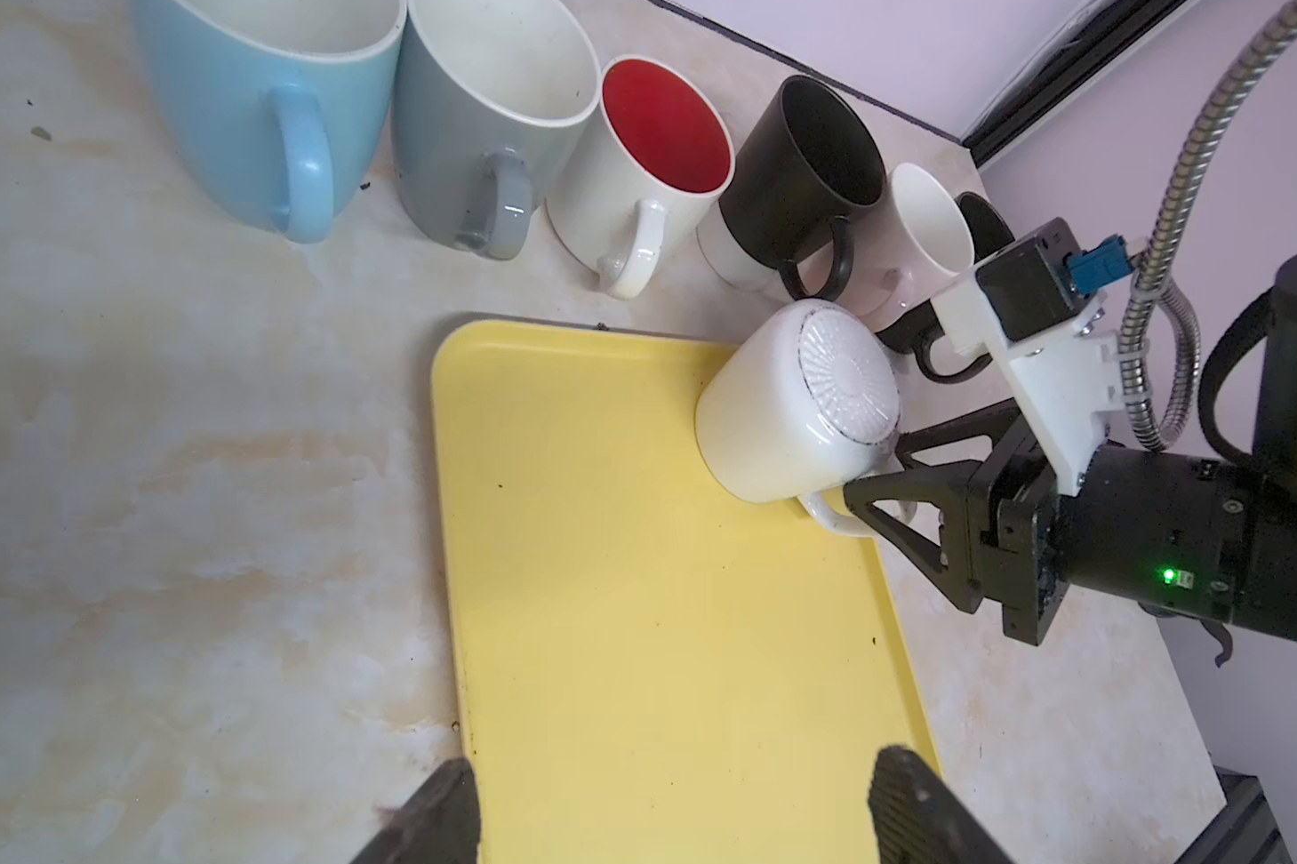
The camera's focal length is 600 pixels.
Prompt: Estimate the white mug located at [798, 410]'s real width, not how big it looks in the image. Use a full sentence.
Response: The span of the white mug located at [798, 410] from edge to edge is 10.5 centimetres.

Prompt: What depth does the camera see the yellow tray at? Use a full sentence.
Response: From the viewpoint of this photo, the yellow tray is 30.2 centimetres away.

